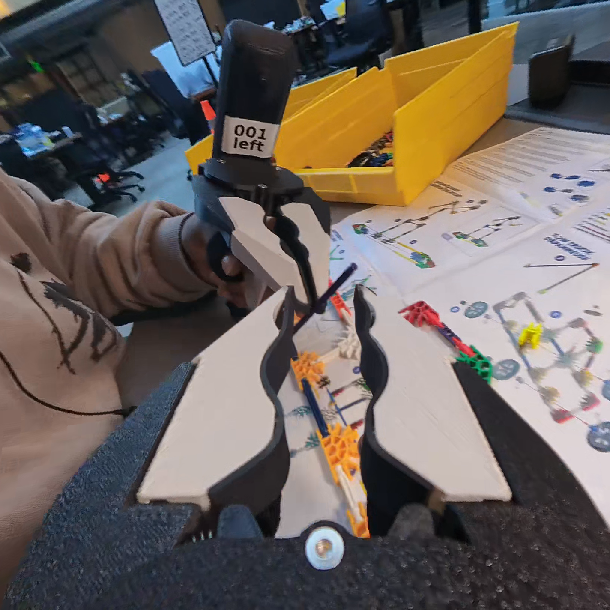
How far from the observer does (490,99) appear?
462mm

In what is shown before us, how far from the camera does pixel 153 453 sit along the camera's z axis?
7.0 centimetres

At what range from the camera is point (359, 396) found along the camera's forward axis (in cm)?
23.1

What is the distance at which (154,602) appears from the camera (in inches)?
1.78

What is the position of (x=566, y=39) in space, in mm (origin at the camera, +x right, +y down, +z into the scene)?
(358, -359, 464)

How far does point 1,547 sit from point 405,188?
430mm

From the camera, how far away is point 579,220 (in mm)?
275

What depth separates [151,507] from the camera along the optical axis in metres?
0.061

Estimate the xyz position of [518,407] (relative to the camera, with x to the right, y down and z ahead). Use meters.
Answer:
(0.122, 0.058, 0.183)

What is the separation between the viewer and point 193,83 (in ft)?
8.558

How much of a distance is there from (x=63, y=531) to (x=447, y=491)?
2.60 inches

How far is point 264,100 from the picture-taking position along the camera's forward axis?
243 millimetres

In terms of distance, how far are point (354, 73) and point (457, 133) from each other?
0.309 meters

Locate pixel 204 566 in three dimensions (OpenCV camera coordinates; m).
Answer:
(-0.014, 0.038, 0.048)

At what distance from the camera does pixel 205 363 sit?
0.311 ft

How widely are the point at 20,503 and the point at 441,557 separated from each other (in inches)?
10.07

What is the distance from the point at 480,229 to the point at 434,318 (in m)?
0.126
